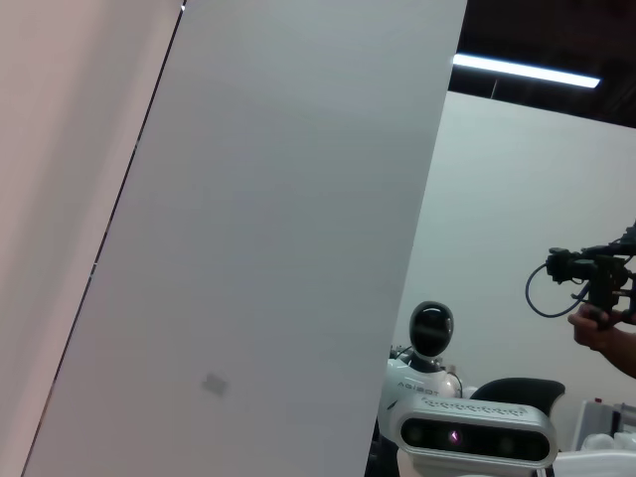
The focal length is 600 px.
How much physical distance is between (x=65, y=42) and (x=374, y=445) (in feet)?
6.684

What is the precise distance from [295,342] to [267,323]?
4.2 centimetres

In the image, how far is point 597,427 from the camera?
262.2 centimetres

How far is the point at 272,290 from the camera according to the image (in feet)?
2.541

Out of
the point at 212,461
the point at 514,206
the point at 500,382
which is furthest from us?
the point at 514,206

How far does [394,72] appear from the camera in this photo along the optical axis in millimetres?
850

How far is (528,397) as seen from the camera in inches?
69.36

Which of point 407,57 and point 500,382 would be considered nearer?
point 407,57

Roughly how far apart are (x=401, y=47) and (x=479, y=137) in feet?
7.954

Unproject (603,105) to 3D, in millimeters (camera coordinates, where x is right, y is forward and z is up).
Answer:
(2089, 4366, 968)

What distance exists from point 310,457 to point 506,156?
268.6 cm

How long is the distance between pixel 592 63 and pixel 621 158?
1.261 m

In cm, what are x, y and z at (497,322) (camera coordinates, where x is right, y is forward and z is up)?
(89.3, 291.6, -39.1)

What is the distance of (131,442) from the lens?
0.731m

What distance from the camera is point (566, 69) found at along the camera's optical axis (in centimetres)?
417.7

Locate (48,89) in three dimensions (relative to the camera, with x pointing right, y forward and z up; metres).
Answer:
(-0.272, 0.632, 0.157)

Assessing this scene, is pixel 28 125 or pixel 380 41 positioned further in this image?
pixel 380 41

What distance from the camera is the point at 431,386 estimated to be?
219.4 cm

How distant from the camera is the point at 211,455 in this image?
28.58 inches

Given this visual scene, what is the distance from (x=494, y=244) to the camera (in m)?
3.001

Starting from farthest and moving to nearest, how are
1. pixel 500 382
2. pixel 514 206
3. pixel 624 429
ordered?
pixel 514 206
pixel 624 429
pixel 500 382

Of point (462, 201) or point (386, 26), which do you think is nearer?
point (386, 26)

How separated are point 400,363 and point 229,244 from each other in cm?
161.9
